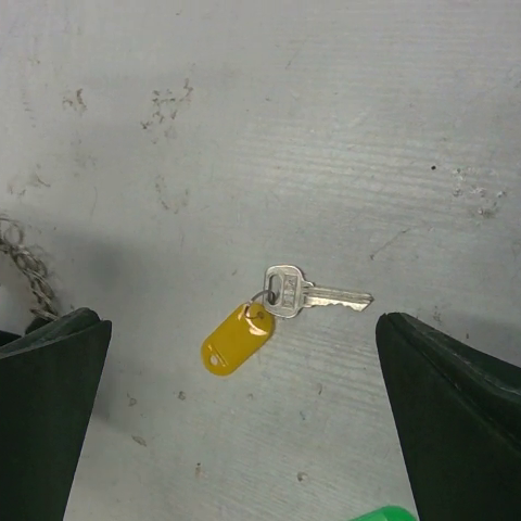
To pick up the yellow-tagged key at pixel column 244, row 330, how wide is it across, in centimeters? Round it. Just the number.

2

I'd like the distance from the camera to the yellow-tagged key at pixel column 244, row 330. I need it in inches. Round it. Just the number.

9

